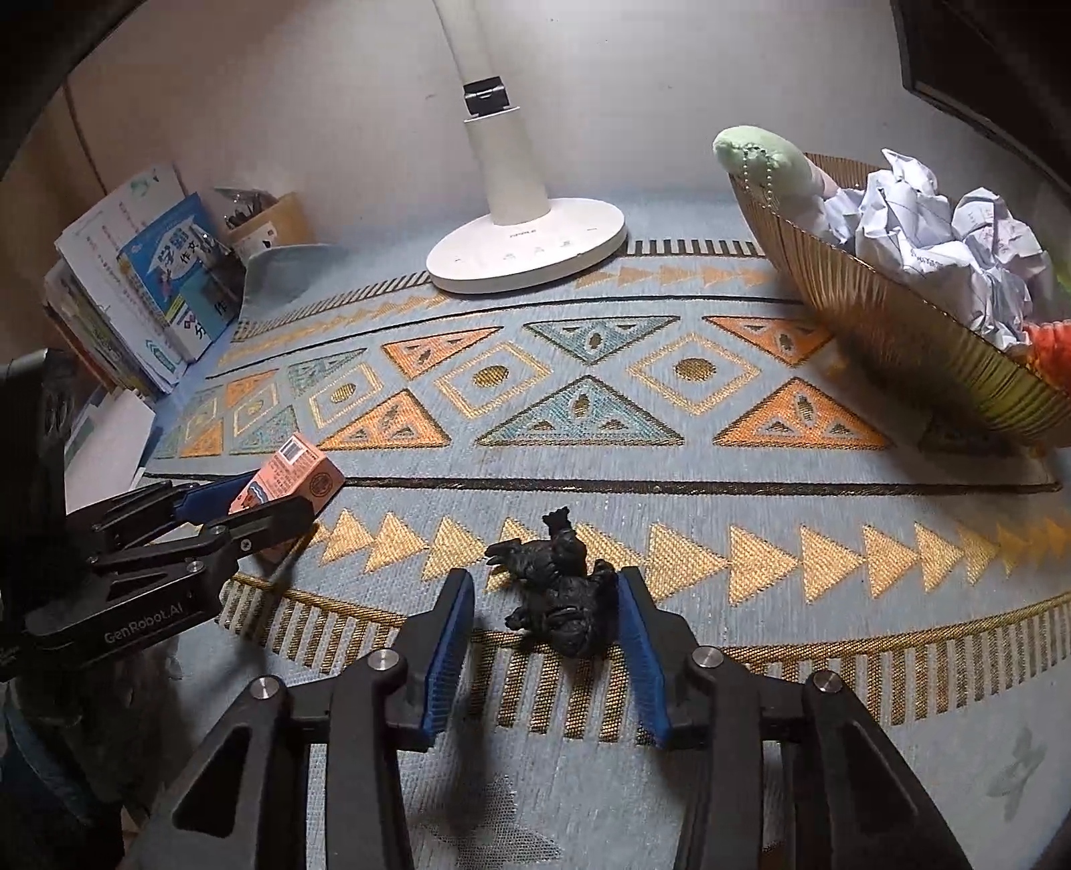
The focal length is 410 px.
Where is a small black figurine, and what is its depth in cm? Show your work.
Location: (559, 589)
Opposite edges: (505, 622), (610, 564)
Size in pixels = sqrt((610 - 505)**2 + (622 - 564)**2) = 120 px
Actual size ~ 3.8 cm
Distance = focal length * actual size / size in pixels = 410 * 3.8 / 120 = 13.0 cm
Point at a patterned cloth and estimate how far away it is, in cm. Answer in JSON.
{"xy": [602, 415], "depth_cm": 17.1}
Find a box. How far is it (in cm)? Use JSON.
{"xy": [295, 478], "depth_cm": 16.3}
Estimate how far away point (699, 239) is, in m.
0.252
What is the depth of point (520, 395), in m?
0.190
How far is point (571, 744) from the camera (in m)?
0.101
